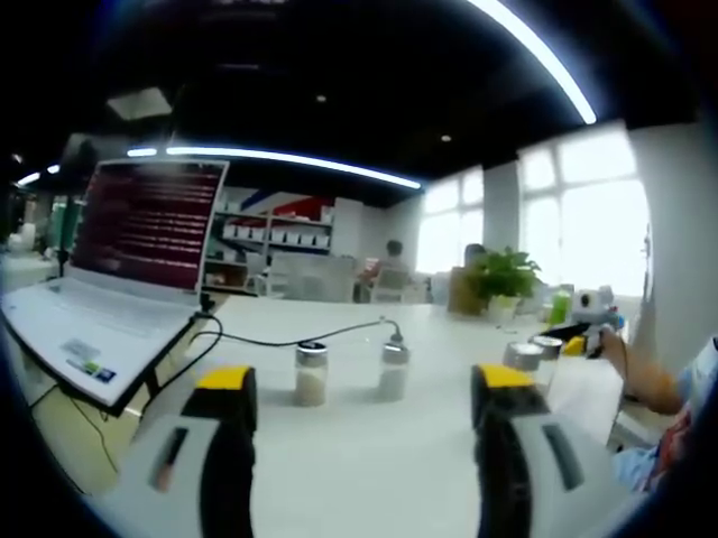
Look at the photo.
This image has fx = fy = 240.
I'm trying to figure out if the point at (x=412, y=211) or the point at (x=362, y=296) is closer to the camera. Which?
The point at (x=362, y=296)
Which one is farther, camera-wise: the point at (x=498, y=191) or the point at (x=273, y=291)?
The point at (x=498, y=191)
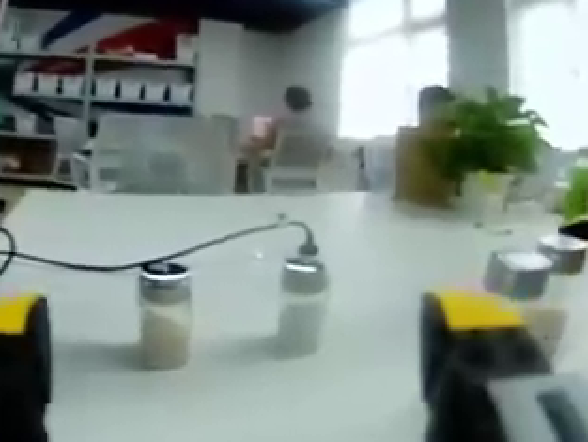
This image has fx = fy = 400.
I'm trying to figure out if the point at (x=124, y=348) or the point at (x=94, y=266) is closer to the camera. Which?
The point at (x=124, y=348)
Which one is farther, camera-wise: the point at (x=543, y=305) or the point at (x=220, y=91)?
The point at (x=220, y=91)
